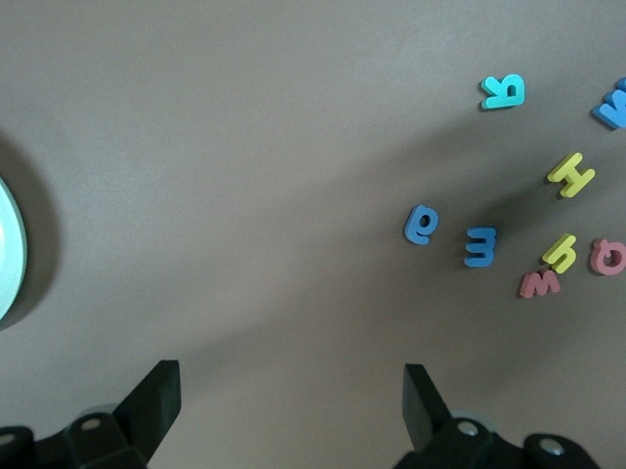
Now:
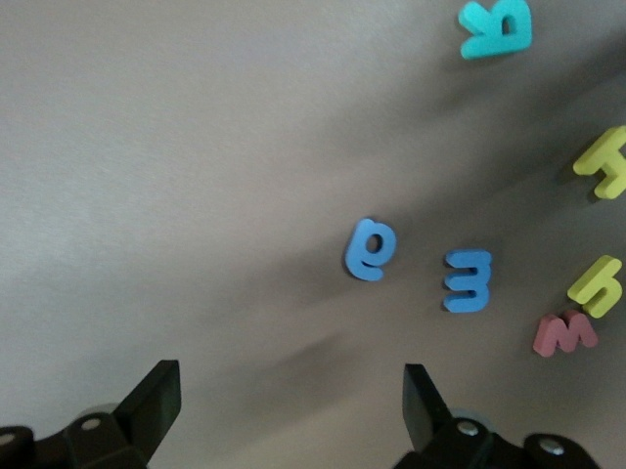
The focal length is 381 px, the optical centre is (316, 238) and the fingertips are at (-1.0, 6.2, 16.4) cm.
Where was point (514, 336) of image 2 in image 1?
[507, 284]
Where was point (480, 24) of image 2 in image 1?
[494, 89]
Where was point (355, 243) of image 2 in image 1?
[412, 220]
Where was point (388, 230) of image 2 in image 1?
[434, 212]
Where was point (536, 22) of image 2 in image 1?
[527, 90]
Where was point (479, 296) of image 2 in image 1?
[487, 257]
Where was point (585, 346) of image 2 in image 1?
[552, 291]
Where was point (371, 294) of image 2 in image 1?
[419, 253]
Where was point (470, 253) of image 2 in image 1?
[483, 229]
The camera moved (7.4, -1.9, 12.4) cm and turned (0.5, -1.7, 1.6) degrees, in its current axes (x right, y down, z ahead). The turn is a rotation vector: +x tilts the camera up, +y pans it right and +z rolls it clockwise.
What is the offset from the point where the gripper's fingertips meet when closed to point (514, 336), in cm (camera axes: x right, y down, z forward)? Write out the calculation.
Match in image 1: (507, 284)
Lens distortion: small
Corrected for the turn = (507, 284) rotated by (-0.5, 1.7, -1.6) degrees = (523, 283)
Disparity in y = 283 − 336 = -53 px
Pixels from centre = 283 − 238 = 45 px
Depth = (focal length × move down − pixels from centre × move ahead) ÷ disparity = (381 × (-1.9) − 45 × 12.4) ÷ (-53) = (-723.9 − 558) ÷ (-53) = -1281.9 ÷ (-53) = 24.2 cm
Right of the camera = (x − centre x) × depth ÷ focal length = (514 − 316) × 24.2 ÷ 381 = 12.6 cm
Down from the camera = (y − centre y) × depth ÷ focal length = (336 − 238) × 24.2 ÷ 381 = 6.2 cm
Offset = (right, down, depth) − fingertips = (12.6, 6.2, 24.2) − (-1.0, 6.2, 16.4) = (13.6, 0.0, 7.8) cm
If I closed now, would that point be between the fingertips? no
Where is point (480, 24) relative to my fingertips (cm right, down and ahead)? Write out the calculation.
Match in image 1: (494, 89)
Lens distortion: small
Corrected for the turn = (494, 89) rotated by (-0.5, 1.7, -1.6) degrees = (503, 86)
Disparity in y = 86 − 24 = 62 px
Pixels from centre = 86 − 238 = -152 px
Depth = (focal length × move down − pixels from centre × move ahead) ÷ disparity = (381 × (-1.9) − (-152) × 12.4) ÷ 62 = (-723.9 − (-1884.8)) ÷ 62 = 1160.9 ÷ 62 = 18.7 cm
Right of the camera ≈ 8.2 cm
Down from the camera ≈ -10.7 cm
Offset = (right, down, depth) − fingertips = (8.2, -10.7, 18.7) − (-1.0, 6.2, 16.4) = (9.2, -16.9, 2.3) cm
If I closed now, would that point be between the fingertips? no
